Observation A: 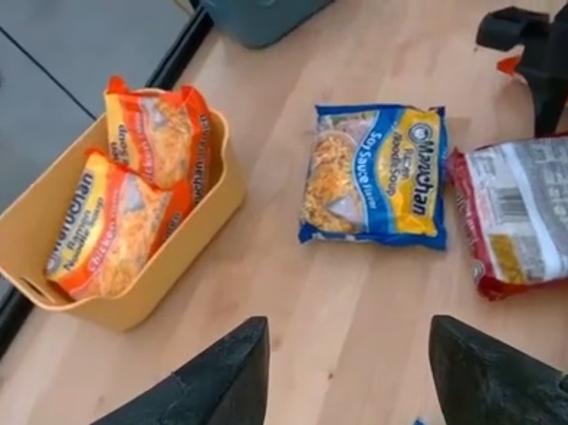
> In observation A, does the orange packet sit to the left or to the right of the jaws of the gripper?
left
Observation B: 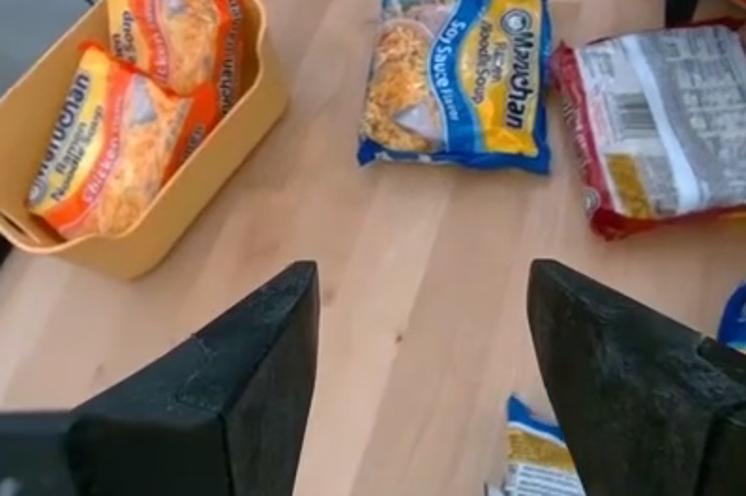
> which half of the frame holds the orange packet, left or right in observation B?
left
